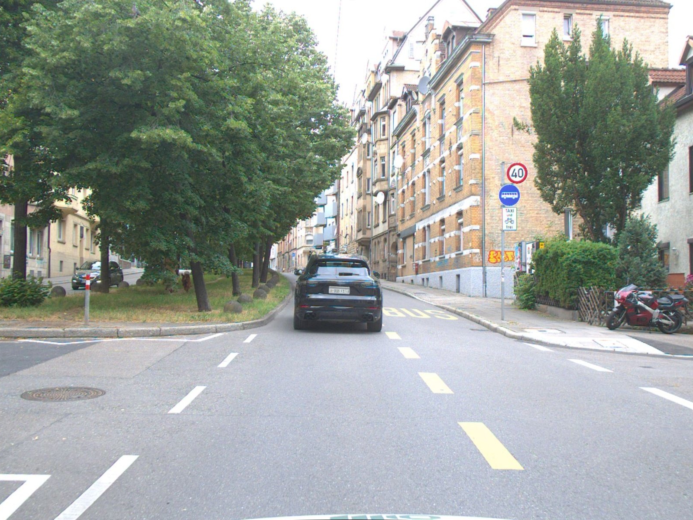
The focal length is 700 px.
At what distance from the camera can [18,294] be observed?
706 inches

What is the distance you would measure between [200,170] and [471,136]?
18543 millimetres

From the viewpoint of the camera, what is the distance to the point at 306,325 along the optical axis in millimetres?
15103

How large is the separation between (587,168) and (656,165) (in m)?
2.63

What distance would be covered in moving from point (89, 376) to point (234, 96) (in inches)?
432

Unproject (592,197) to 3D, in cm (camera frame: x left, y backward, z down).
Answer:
(-802, -2274, -193)

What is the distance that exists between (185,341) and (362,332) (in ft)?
13.7

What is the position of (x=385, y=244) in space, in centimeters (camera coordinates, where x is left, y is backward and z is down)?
(-329, -5958, -127)

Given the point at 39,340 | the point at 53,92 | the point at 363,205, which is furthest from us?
the point at 363,205

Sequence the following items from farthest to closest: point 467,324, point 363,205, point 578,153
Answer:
point 363,205
point 578,153
point 467,324

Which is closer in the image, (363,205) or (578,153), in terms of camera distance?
(578,153)

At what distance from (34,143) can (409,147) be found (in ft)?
115

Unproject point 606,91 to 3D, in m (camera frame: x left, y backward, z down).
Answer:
(-7.66, -20.55, -4.74)

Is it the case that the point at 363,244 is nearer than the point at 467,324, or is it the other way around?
the point at 467,324

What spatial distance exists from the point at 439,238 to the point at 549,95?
59.6 feet

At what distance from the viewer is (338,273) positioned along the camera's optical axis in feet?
51.0

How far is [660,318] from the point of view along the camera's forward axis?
17.4m

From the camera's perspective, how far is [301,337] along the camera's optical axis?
13.8 meters

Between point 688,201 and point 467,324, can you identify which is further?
point 688,201

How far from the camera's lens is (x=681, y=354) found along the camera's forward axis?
14249 millimetres

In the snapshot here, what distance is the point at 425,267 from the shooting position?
43.8m

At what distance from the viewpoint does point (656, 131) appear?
69.2 feet

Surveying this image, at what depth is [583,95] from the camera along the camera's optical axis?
2248 cm
